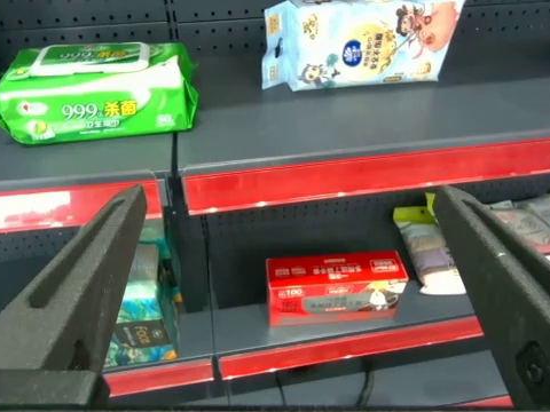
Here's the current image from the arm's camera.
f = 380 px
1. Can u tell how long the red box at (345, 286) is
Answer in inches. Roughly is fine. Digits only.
9
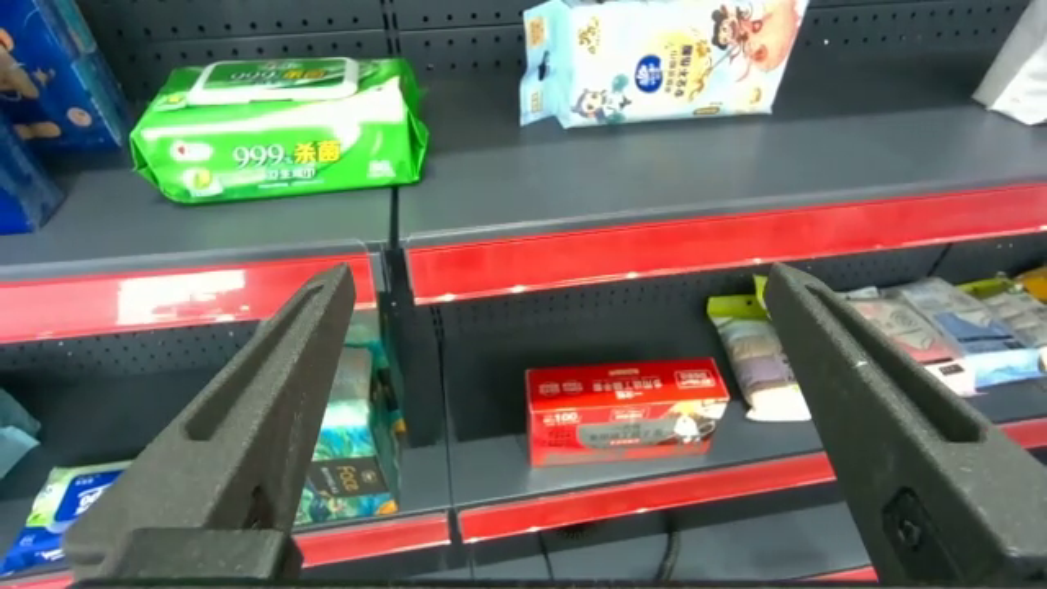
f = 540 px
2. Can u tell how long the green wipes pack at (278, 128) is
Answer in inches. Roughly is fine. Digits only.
8
